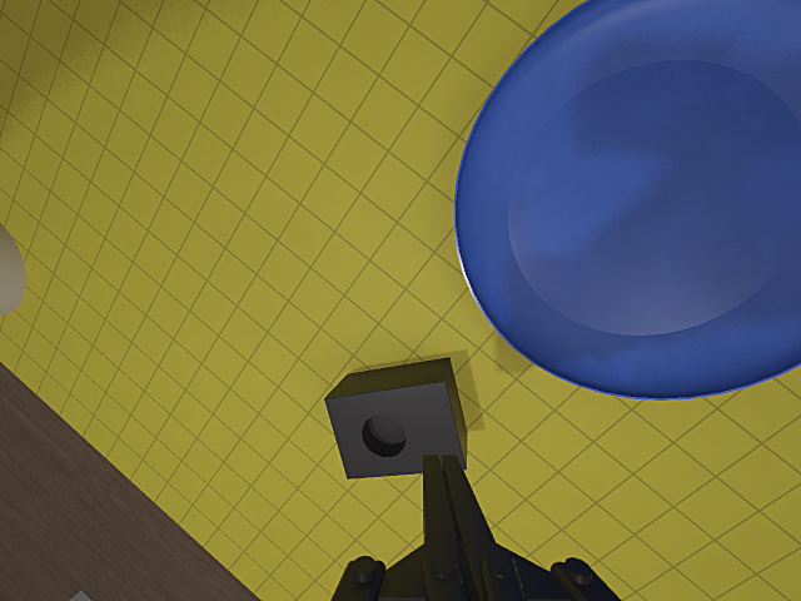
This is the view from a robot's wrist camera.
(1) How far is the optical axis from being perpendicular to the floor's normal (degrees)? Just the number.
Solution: 74
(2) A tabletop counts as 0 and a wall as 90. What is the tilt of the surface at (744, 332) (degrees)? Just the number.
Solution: 18
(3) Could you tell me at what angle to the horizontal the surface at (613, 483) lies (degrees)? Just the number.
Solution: 0
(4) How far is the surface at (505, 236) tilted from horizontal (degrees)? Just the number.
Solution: 12
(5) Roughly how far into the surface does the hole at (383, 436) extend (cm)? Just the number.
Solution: 1.3
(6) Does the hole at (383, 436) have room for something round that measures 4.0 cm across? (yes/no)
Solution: No.
